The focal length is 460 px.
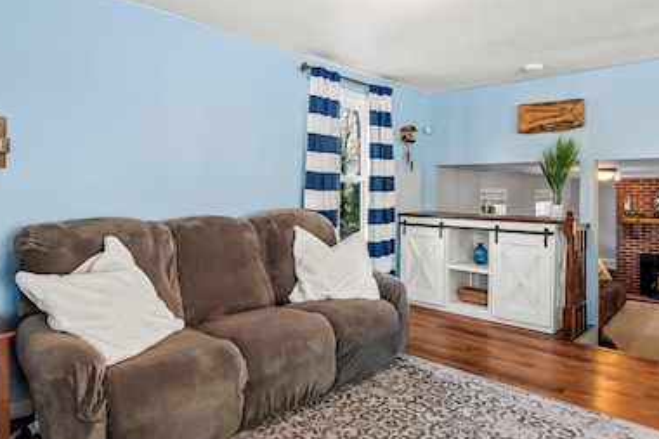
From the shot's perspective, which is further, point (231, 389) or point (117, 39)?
point (117, 39)

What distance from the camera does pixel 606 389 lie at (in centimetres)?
293

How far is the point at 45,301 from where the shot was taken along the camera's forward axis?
2090mm

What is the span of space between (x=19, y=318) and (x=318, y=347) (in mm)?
1535

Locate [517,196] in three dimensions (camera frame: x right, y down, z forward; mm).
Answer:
(2766, -344, 6733)

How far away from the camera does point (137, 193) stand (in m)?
2.95

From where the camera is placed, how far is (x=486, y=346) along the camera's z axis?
3713 mm

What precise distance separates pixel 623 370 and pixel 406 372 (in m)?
1.53

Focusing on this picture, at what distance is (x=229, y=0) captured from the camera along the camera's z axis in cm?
281

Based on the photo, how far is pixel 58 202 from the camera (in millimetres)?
2604

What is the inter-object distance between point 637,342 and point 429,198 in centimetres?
262

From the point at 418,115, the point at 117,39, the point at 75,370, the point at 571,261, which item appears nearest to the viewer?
the point at 75,370

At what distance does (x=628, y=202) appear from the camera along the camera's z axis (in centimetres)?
767

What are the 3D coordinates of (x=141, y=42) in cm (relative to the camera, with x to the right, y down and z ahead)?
(-120, -113, 291)

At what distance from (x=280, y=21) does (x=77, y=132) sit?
150cm

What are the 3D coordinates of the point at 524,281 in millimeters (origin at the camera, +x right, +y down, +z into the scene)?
(1754, 552, 4152)

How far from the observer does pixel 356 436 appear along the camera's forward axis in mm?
2321

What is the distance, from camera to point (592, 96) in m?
4.22

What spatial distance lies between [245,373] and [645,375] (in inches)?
107

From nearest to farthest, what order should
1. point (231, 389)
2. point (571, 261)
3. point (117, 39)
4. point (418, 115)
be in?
point (231, 389)
point (117, 39)
point (571, 261)
point (418, 115)

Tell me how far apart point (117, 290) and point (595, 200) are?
4.17m

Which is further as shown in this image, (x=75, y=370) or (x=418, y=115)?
(x=418, y=115)

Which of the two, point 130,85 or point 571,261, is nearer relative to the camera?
point 130,85
